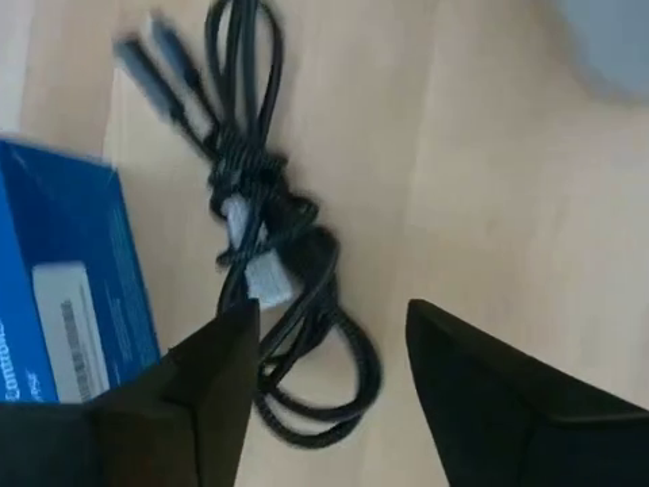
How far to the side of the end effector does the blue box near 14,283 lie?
The left-right offset of the blue box near 14,283 with respect to the end effector is 96 mm left.
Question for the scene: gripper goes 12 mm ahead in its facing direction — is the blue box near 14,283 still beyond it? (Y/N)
Y
